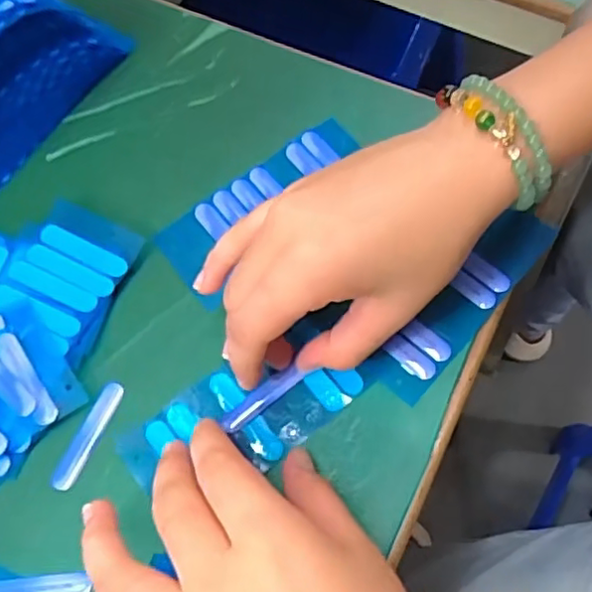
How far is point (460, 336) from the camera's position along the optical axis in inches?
11.62

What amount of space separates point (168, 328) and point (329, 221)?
0.125m

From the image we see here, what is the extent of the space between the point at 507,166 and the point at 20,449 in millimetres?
248

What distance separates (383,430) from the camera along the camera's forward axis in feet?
0.931

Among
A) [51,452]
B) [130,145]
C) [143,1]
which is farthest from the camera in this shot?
[143,1]

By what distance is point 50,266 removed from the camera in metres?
0.344

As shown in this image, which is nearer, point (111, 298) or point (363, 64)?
point (111, 298)

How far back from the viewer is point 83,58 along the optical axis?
38.3 cm

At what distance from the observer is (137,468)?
298 mm

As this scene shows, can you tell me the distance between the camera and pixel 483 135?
239 mm

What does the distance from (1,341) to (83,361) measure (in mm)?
39

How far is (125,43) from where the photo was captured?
40.2cm

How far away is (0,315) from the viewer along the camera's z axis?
1.102 ft

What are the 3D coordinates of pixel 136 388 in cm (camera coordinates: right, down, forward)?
(-7.1, 4.5, 31.5)

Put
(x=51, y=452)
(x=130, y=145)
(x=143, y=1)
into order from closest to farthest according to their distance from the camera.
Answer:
(x=51, y=452) < (x=130, y=145) < (x=143, y=1)

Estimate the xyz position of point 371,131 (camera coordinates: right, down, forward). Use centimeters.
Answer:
(4.7, -9.3, 35.5)

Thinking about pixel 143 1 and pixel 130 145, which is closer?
pixel 130 145

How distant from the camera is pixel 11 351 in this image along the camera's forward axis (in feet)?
1.064

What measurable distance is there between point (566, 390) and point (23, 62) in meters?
1.064

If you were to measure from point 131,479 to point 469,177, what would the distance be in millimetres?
199

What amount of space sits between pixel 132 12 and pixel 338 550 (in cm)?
35.0

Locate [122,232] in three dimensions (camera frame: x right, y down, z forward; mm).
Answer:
(-82, -31, 340)
